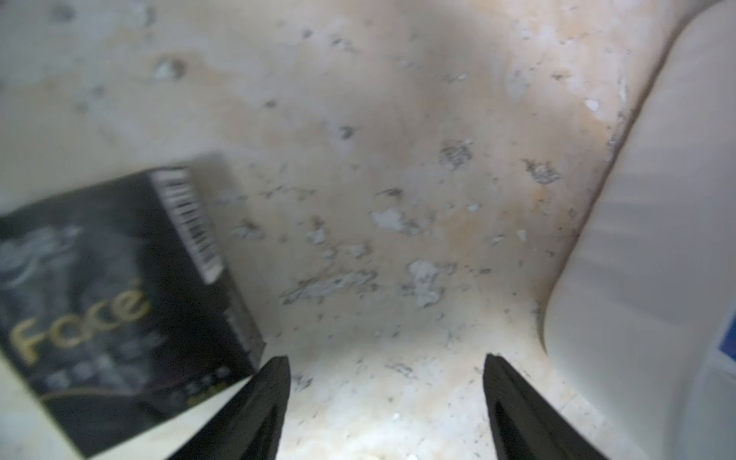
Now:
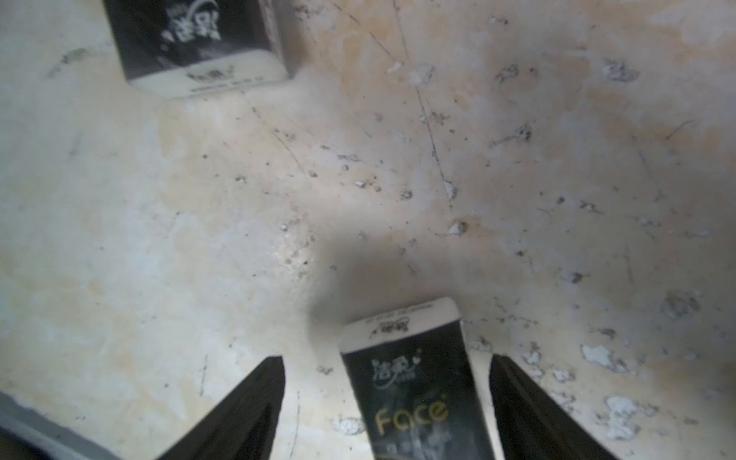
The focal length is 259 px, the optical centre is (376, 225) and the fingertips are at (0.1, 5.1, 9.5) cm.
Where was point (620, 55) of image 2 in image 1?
out of view
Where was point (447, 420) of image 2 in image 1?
[151, 315]
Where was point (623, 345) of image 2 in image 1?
[412, 205]
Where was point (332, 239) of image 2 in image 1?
out of view
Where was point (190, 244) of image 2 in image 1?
out of view
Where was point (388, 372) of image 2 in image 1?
[18, 256]
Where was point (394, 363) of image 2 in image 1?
[27, 240]
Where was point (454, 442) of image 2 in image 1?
[168, 346]
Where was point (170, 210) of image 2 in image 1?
out of view
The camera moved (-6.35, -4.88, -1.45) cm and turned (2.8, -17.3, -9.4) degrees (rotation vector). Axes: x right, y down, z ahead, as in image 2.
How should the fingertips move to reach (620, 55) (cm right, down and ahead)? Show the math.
Same point in image 1: out of view, so can't triangulate
Depth ≈ 10.0 cm
Right of the camera ≈ 9.5 cm
Down from the camera ≈ -6.1 cm
Offset = (right, down, depth) - fingertips = (9.5, -6.1, 10.0) - (0.1, 5.1, 9.5) = (9.4, -11.2, 0.5) cm
If I closed now, would that point be between the fingertips? no
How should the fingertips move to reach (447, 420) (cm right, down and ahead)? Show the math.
Same point in image 1: (151, 315)
Lens distortion: small
Without the rotation = (151, 315) rotated by (-2.8, 17.3, 9.4) degrees = (251, 285)
Shift in x = 251 - 447 = -196 px
Pixels from centre = 251 - 376 = -125 px
Depth = (focal length × move right - pixels from centre × move ahead) / shift = (259 × (-6.35) - (-125) × (-1.45)) / (-196) = (-1644.65 - 181.25) / (-196) = -1825.9 / (-196) = 9.3 cm
Right of the camera ≈ 2.6 cm
Down from the camera ≈ 6.6 cm
Offset = (right, down, depth) - fingertips = (2.6, 6.6, 9.3) - (0.1, 5.1, 9.5) = (2.5, 1.5, -0.2) cm
If I closed now, would that point be between the fingertips? maybe
